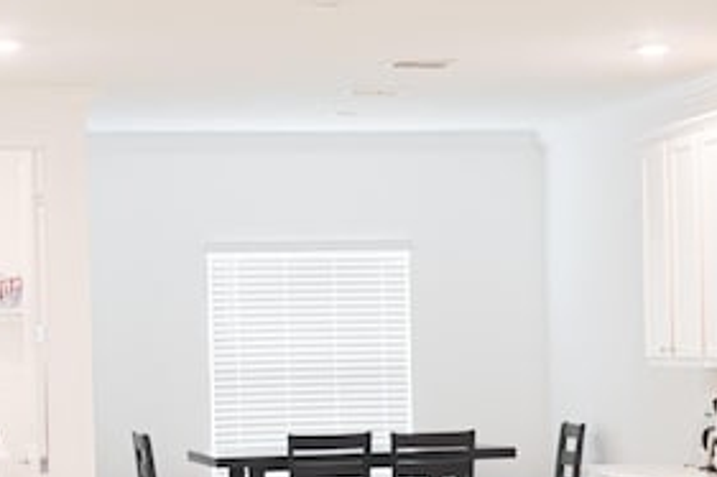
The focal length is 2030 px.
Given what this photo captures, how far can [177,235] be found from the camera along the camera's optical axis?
1126 cm

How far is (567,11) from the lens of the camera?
736 cm

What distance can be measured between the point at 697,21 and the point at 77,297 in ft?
10.7

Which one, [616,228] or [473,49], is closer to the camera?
[473,49]

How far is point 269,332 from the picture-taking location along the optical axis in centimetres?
1141

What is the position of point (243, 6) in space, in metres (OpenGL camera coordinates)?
(-0.40, 0.81, -7.13)

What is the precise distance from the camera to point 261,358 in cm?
1138

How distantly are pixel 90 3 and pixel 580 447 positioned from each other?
471cm

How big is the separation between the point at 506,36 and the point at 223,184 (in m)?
3.67

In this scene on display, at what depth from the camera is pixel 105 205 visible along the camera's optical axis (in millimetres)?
11198

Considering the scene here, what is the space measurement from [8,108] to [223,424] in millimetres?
2704

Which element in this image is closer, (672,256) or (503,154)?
(672,256)

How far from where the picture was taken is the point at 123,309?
36.7 ft

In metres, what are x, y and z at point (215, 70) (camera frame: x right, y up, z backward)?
(-0.61, 0.72, -8.73)

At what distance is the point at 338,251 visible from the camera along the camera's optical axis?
11.5 metres

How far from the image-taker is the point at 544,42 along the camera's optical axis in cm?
811

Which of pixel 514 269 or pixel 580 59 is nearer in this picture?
pixel 580 59

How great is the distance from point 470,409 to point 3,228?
2.82m

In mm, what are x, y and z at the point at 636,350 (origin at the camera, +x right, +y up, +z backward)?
(1404, -566, -10214)

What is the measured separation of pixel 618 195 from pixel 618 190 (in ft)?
0.09

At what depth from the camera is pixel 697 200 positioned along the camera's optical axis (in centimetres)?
838
